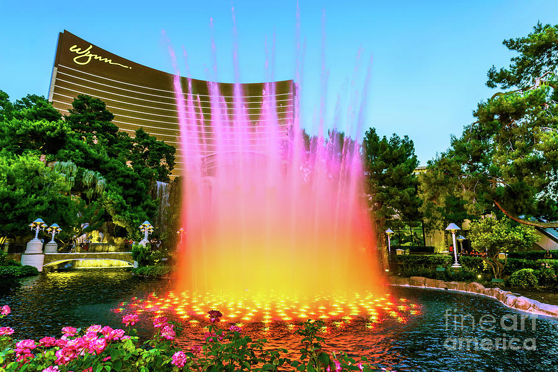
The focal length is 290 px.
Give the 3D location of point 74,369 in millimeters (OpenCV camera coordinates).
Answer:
(-1843, 1654, 2576)

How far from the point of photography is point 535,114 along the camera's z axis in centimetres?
1279

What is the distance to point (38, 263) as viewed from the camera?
65.3 feet

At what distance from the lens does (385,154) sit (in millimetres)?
20406

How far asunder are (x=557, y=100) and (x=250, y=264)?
52.5 feet

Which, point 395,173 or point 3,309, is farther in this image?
point 395,173

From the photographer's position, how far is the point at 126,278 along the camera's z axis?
16656mm

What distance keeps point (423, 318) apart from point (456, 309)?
80.8 inches

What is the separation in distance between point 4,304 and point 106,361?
10310 mm

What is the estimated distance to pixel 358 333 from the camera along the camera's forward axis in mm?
6449

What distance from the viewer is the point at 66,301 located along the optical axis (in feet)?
32.9

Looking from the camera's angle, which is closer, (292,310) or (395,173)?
(292,310)

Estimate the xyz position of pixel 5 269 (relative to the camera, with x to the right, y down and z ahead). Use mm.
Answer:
(-15293, 4659, 16000)

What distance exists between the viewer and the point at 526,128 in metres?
12.8

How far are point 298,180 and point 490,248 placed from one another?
391 inches

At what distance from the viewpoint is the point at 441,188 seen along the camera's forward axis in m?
16.0

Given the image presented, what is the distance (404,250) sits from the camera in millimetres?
27109

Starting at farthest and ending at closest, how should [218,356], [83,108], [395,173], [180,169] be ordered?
[180,169], [83,108], [395,173], [218,356]

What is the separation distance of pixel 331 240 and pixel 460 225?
15.8 m

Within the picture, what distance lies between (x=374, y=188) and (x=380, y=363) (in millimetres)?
16779

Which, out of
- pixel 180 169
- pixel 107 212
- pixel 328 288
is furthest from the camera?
pixel 180 169

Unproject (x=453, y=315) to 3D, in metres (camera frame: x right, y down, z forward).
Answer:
(4.95, 3.67, 8.12)
